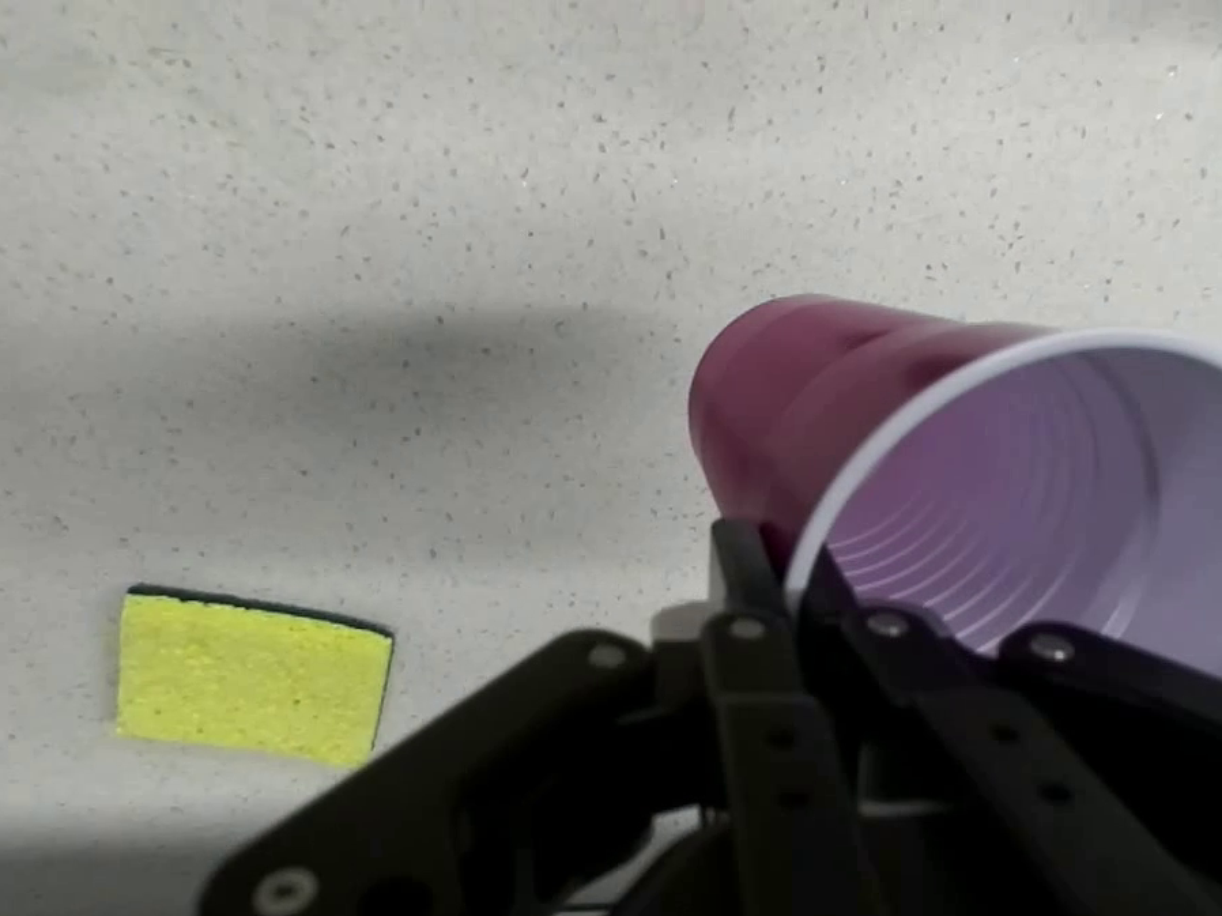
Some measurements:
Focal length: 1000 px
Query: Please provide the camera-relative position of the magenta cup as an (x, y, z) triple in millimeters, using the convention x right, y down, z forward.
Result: (96, -3, 212)
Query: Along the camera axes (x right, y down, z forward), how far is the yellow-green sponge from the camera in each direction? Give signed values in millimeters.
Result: (-139, 79, 421)
